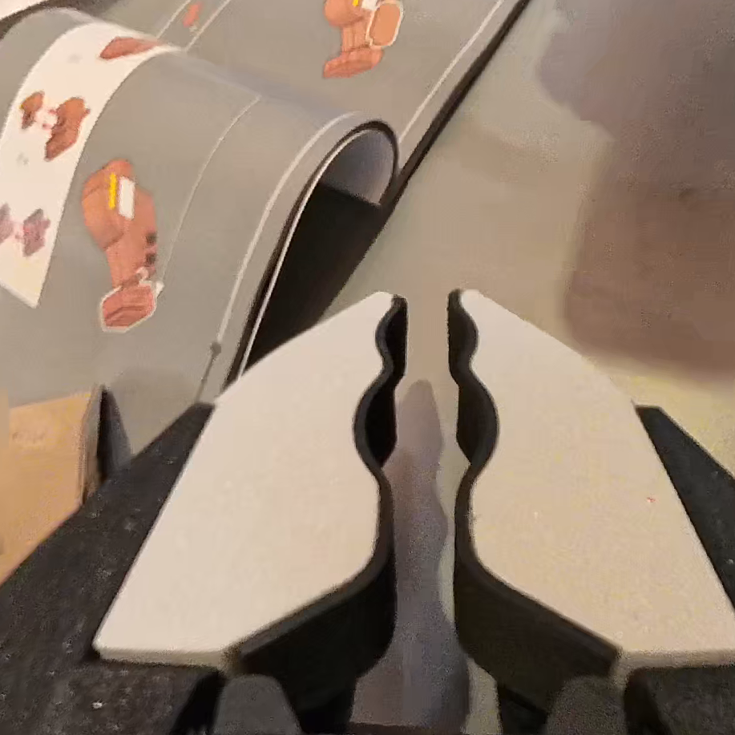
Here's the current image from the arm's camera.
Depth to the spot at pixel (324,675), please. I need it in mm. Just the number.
72

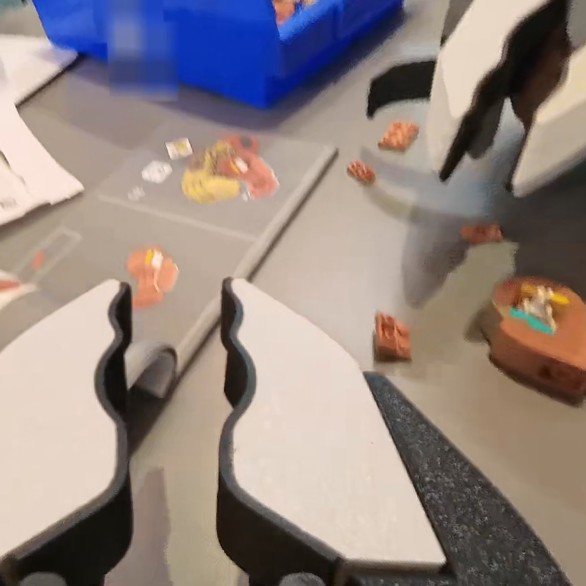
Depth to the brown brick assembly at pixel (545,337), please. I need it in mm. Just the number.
208

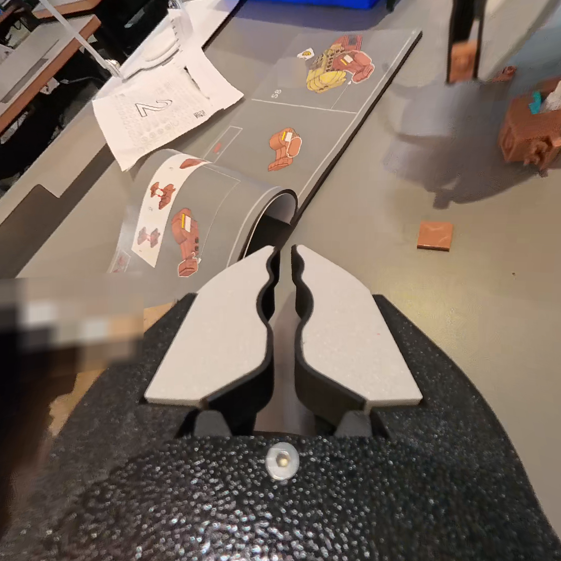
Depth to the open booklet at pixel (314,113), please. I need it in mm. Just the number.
223

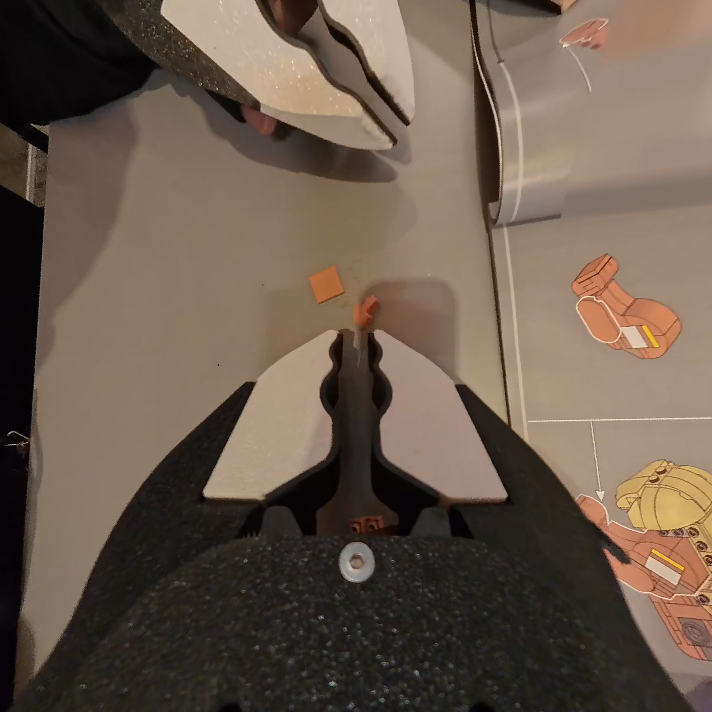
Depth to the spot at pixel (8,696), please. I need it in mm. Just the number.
182

